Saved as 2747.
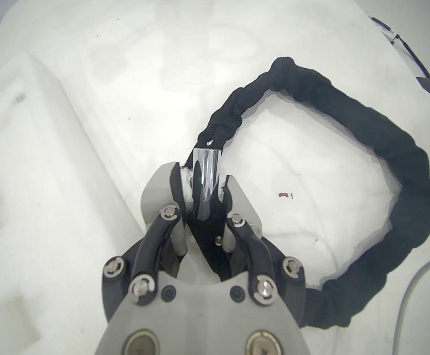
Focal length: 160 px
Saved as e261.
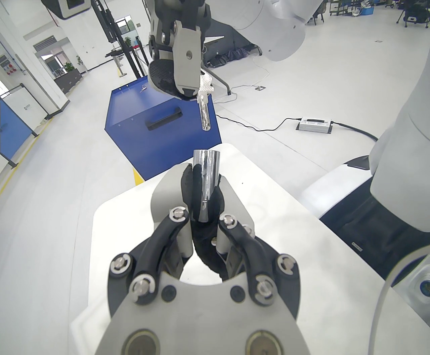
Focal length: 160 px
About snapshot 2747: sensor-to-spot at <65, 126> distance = 5.5 inches
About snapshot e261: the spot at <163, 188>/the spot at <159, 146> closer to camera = The spot at <163, 188>
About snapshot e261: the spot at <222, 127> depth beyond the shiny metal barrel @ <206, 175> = 71.1 inches
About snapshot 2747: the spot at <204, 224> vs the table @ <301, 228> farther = The table @ <301, 228>
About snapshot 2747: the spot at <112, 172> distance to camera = 6.1 inches
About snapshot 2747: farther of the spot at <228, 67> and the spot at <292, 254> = The spot at <228, 67>
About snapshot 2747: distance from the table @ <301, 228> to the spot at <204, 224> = 3.3 inches
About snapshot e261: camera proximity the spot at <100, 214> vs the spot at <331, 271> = The spot at <331, 271>
